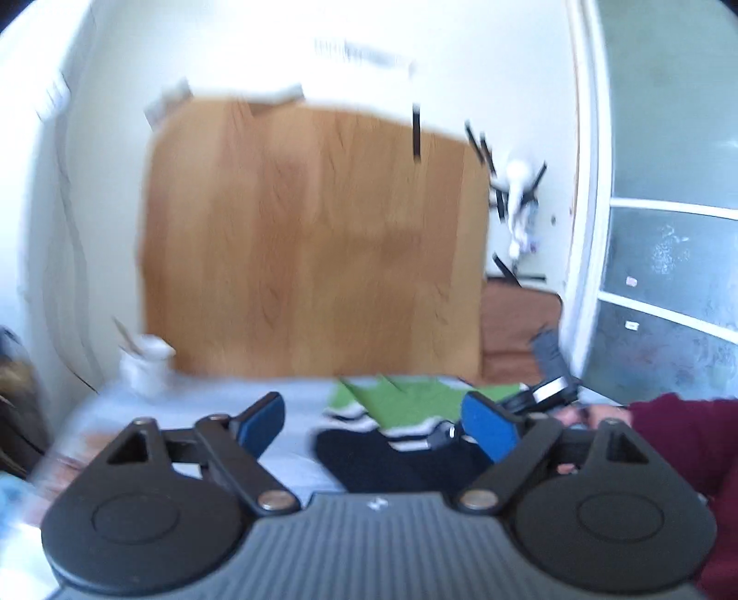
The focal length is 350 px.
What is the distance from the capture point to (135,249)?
527mm

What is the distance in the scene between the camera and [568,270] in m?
0.91

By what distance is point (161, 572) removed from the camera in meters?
0.04

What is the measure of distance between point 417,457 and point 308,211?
1.550ft

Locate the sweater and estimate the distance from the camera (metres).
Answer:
(396, 406), 0.583 metres

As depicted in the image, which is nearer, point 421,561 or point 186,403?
point 421,561

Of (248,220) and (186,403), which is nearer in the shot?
(186,403)

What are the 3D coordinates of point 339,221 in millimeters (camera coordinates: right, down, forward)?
(-73, -188, 652)

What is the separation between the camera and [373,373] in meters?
0.76

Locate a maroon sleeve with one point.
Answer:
(682,438)

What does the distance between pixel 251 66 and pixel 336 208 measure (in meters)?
0.36

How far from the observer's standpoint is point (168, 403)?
1.609 feet

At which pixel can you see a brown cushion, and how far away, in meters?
(516, 323), 0.850 meters

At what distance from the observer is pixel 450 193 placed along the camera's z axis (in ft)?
2.37

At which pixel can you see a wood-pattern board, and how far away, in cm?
(313,249), 65.0 cm

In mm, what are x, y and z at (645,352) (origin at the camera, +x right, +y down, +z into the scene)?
(686, 90, 678)

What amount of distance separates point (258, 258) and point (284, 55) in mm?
430

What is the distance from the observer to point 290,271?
0.65m

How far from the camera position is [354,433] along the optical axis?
0.50 metres

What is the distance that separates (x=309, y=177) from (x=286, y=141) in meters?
0.09

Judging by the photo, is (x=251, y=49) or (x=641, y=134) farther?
(x=641, y=134)
